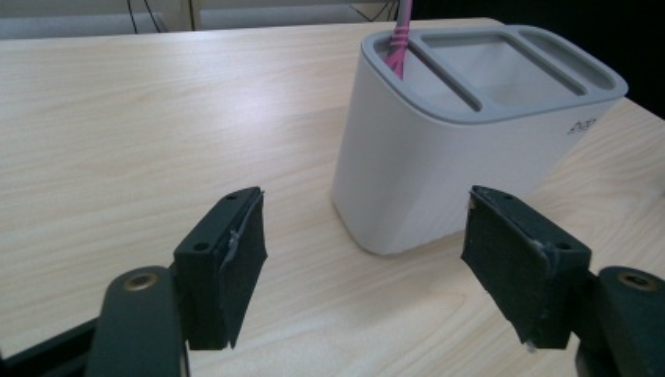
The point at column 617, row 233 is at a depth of 277 millimeters.
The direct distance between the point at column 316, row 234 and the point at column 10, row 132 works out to 222 millimeters.
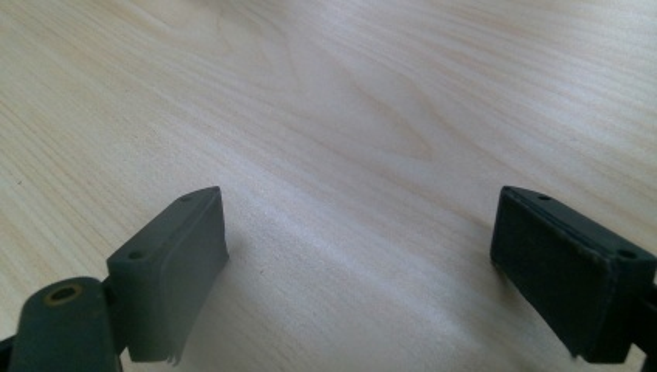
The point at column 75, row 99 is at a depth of 136 millimeters.
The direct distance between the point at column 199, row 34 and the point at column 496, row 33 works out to 133 millimeters.
